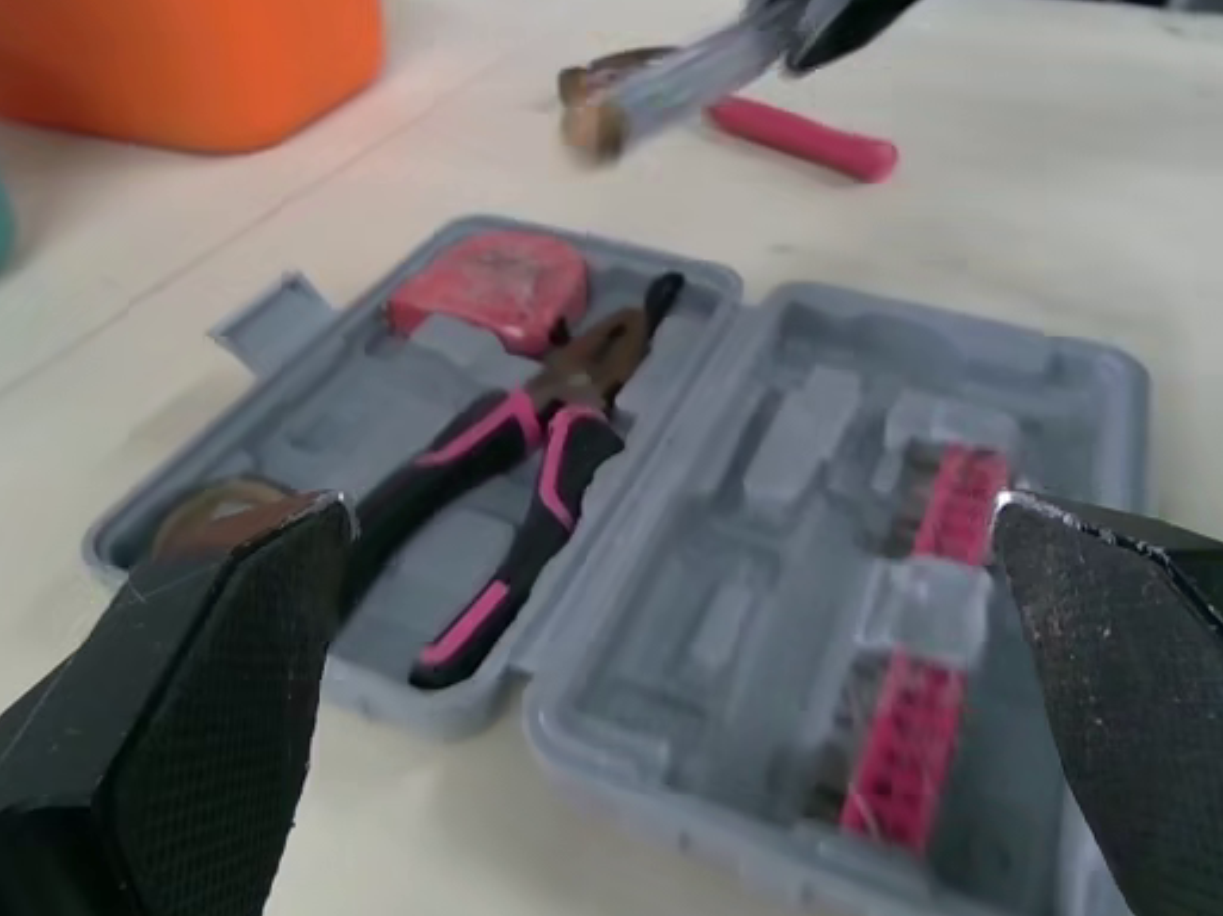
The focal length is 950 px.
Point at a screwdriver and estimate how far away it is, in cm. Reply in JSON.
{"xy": [673, 70], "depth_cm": 18.8}
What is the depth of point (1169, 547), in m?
0.08
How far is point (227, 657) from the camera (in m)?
0.07
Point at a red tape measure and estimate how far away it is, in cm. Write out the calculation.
Location: (494, 280)
Edges: (419, 274), (585, 305)
Size in the image = sqrt((585 - 419)^2 + (305 - 274)^2) = 169 px
True size ≈ 6.0 cm
Distance from the camera = focal length * true size / size in the image = 950 * 6.0 / 169 = 33.7 cm
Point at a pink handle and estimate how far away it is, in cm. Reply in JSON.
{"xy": [806, 141], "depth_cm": 43.8}
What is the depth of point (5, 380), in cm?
33.6
